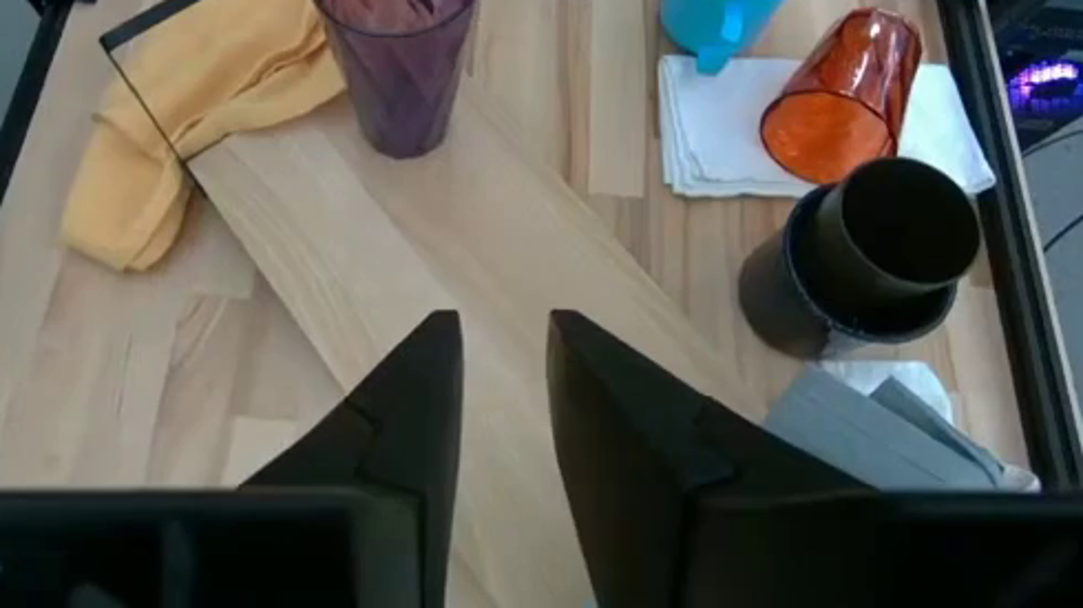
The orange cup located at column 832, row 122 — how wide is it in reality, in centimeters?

7.8 centimeters

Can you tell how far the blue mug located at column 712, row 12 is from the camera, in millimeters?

518 millimeters

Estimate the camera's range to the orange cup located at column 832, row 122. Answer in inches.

19.7 inches

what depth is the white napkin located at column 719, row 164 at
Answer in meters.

0.535 meters

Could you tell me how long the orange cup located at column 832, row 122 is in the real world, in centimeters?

13.1 centimeters

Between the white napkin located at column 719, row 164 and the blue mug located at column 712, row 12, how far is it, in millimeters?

111 millimeters

